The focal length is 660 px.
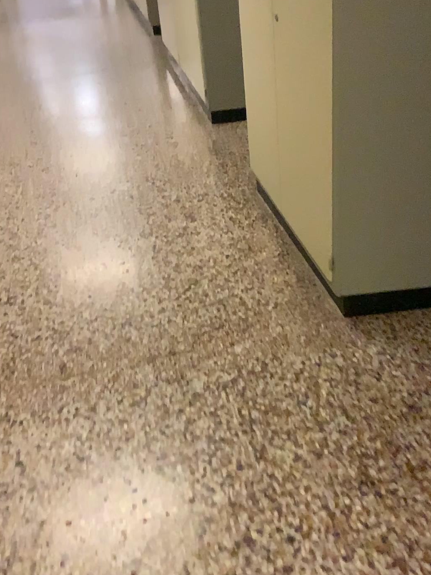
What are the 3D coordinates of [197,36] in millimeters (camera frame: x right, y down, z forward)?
(-116, -1636, 4306)

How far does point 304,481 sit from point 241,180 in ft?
7.08

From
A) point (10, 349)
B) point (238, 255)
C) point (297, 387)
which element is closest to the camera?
point (297, 387)

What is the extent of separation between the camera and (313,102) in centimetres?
222

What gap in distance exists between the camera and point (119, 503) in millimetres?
1789

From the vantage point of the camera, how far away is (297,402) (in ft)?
6.72

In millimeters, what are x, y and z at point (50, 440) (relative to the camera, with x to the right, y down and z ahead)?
(-497, 461, 2025)

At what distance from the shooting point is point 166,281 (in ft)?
9.08

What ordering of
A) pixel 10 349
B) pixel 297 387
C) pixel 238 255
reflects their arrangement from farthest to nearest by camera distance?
pixel 238 255
pixel 10 349
pixel 297 387

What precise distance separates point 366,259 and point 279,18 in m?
0.91

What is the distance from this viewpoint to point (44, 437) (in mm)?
2039

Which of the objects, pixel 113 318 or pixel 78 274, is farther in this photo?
pixel 78 274

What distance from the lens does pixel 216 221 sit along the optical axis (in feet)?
10.5

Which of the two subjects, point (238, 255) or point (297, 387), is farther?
point (238, 255)

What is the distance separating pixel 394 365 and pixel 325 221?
532 mm

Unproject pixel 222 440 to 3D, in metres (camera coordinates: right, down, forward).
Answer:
(0.02, 0.44, 1.94)

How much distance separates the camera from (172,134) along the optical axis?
175 inches

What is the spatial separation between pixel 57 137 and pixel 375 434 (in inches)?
139

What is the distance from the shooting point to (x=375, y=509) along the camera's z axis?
1.68 m

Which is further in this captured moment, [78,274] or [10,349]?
[78,274]

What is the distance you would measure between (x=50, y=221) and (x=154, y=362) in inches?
56.1

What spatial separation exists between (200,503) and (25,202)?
7.95 feet

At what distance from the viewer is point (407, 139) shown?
205cm
